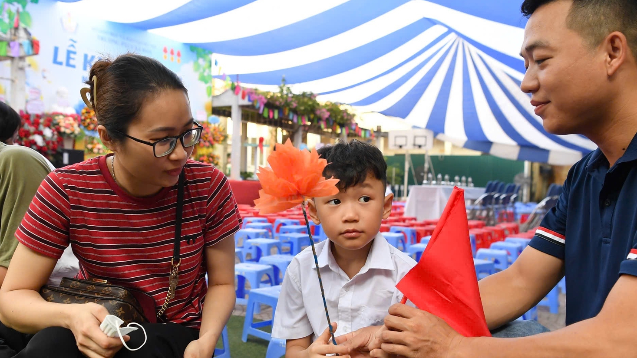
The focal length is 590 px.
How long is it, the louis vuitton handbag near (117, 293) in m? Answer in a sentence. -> The longest measurement of the louis vuitton handbag near (117, 293) is around 0.233m.
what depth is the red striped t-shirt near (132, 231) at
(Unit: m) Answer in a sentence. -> The range from the camera to the red striped t-shirt near (132, 231) is 1.066m.
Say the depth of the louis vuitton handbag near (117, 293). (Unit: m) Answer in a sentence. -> The depth of the louis vuitton handbag near (117, 293) is 0.983m.
